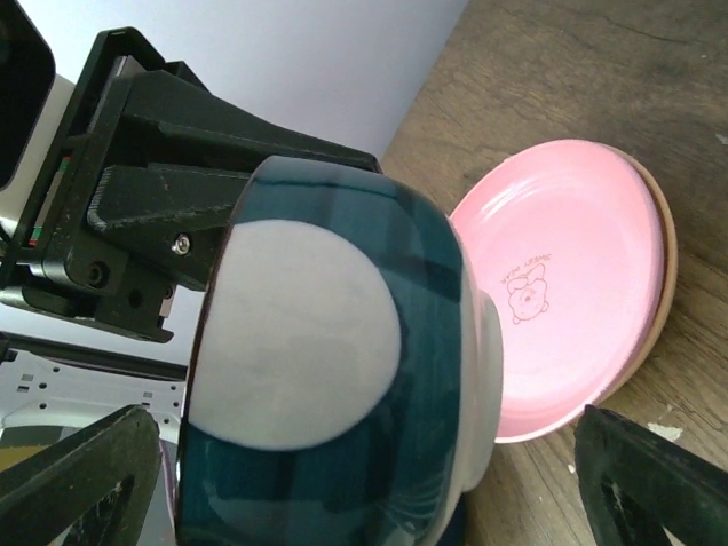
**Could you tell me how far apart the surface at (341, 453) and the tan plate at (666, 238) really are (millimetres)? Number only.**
226

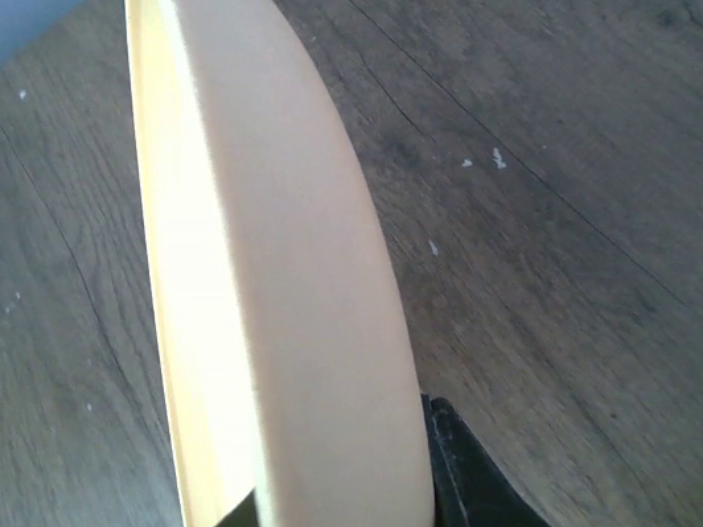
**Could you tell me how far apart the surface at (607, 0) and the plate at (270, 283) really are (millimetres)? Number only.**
375

